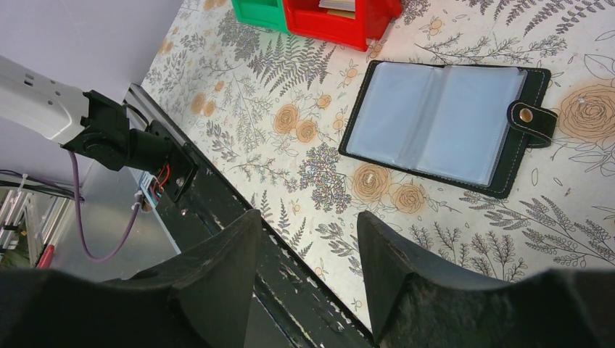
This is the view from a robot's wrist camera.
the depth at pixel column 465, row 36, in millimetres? 282 mm
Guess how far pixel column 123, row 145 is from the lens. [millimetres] 447 mm
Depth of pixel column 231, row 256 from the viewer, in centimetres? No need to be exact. 9 cm
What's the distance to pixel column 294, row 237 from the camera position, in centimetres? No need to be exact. 34 cm
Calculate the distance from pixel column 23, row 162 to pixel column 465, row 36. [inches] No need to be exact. 33 in
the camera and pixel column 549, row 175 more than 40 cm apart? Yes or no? no
